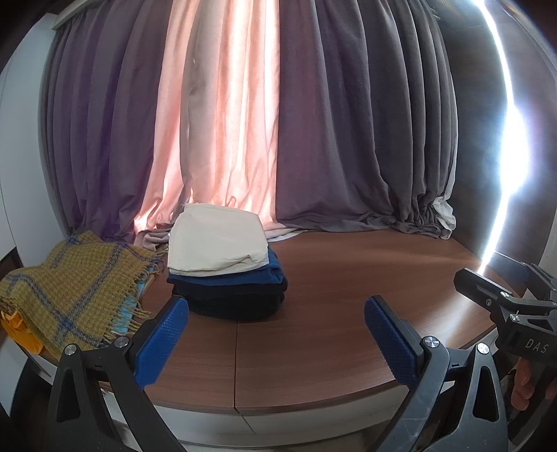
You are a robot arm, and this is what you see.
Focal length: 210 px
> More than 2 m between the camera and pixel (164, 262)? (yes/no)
No.
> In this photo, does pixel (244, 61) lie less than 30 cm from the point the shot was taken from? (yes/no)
No.
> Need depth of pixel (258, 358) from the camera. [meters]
Approx. 0.356 m.
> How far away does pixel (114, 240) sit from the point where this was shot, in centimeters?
Approx. 70.3 cm.
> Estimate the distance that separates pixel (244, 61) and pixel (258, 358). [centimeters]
Approx. 81.6 cm.
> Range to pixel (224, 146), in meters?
Approx. 0.650 m.
